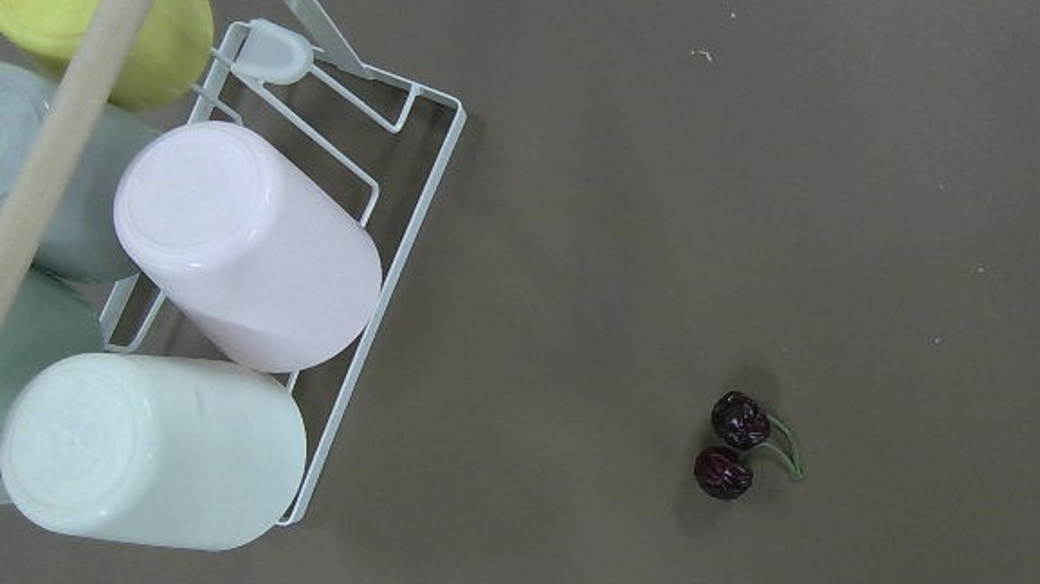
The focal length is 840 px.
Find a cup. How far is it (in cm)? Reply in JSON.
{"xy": [249, 247], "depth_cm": 26.7}
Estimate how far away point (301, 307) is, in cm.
30.0
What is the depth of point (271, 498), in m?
0.314
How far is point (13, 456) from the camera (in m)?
0.256
